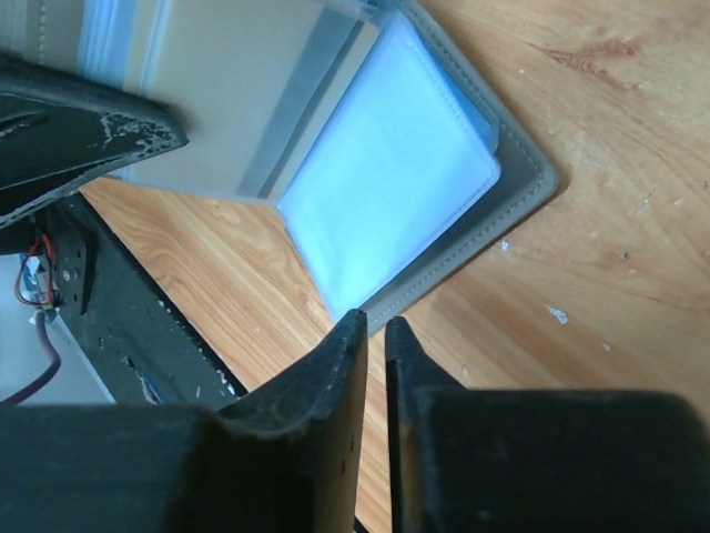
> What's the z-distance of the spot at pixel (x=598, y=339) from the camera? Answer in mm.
About 129mm
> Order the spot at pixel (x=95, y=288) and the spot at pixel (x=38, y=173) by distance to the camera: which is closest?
The spot at pixel (x=38, y=173)
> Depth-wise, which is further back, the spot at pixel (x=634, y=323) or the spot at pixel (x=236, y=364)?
The spot at pixel (x=236, y=364)
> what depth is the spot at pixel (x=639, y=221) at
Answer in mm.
About 117mm
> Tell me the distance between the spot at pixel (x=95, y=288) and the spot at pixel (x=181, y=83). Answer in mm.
About 274mm
